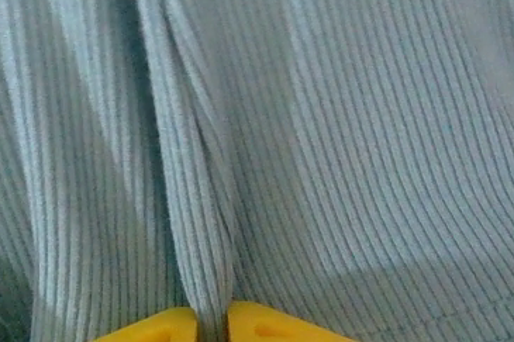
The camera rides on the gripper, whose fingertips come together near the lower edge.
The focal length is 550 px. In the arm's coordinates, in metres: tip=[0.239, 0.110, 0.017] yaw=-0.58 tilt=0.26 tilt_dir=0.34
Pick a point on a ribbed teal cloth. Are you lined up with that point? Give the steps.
Ribbed teal cloth: pixel (116, 52)
Spot straight below the gripper: (213, 331)
Error right in the picture: about -0.014 m
Error up in the picture: about 0.047 m
Picture right, in the arm's axes = (cos(yaw), sin(yaw)) = (cos(-0.58), sin(-0.58)) = (0.836, -0.548)
Picture up, in the arm's axes = (-sin(yaw), cos(yaw)) = (0.548, 0.836)
Move = error right * picture right + error up * picture up = -0.014 * (0.836, -0.548) + 0.047 * (0.548, 0.836) = (0.014, 0.047) m
Goal = tip + move = (0.239, 0.110) + (0.014, 0.047) = (0.253, 0.157) m
Distance to move = sqrt(0.014^2 + 0.047^2) = 0.049 m
Lined up (within 0.02 m)? 0.049 >= 0.02, so no
